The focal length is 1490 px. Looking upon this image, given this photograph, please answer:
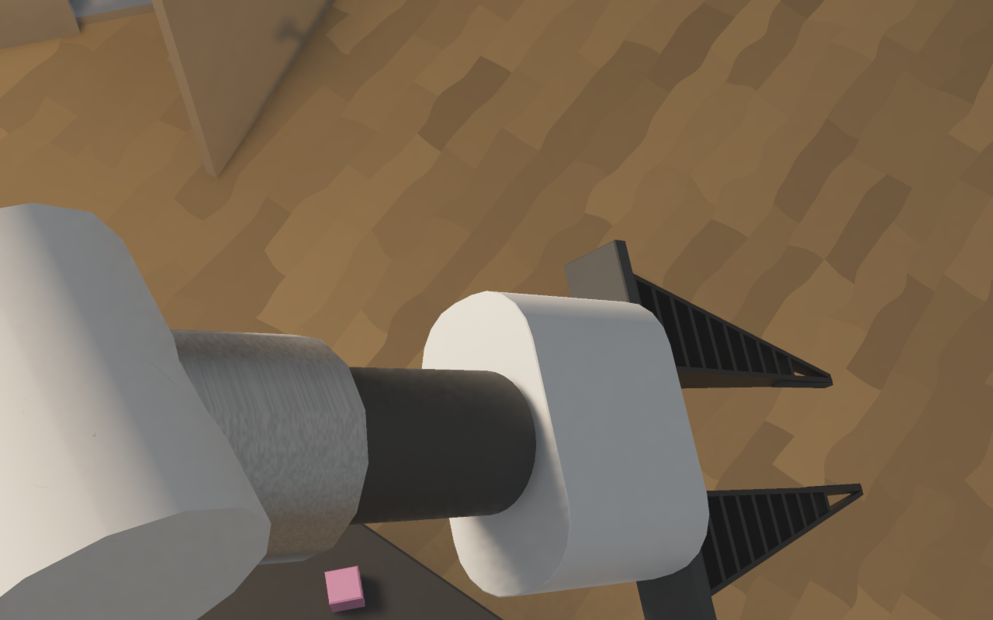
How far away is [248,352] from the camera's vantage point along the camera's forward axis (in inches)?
13.67

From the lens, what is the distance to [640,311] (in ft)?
1.508

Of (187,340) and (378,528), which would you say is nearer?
(187,340)

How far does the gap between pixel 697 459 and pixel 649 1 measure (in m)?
1.586

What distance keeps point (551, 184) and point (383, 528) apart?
481 millimetres

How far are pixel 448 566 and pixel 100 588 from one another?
133.6cm

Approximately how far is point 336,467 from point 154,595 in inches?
2.07

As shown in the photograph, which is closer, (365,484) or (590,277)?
(365,484)

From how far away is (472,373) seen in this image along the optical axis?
0.411 metres

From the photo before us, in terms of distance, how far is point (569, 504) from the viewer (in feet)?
1.319

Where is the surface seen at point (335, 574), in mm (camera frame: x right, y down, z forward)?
(-92, 151, 852)

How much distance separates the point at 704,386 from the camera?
1.676 feet

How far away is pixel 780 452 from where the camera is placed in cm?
167.8

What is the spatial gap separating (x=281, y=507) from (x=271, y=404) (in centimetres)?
2.4

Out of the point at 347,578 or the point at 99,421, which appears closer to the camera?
the point at 99,421

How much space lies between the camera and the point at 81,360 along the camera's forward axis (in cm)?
30.2

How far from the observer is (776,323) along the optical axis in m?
1.750

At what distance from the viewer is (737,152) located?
1856 mm

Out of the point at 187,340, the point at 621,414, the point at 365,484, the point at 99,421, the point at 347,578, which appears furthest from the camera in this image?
the point at 347,578

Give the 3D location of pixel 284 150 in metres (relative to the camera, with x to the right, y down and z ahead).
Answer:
(-0.264, -0.198, 1.854)

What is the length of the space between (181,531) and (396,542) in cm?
134.8

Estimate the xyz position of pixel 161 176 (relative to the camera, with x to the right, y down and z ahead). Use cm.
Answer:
(-41.2, -16.5, 183.6)

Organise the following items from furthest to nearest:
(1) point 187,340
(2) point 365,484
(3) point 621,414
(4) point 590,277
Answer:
(4) point 590,277 → (3) point 621,414 → (2) point 365,484 → (1) point 187,340
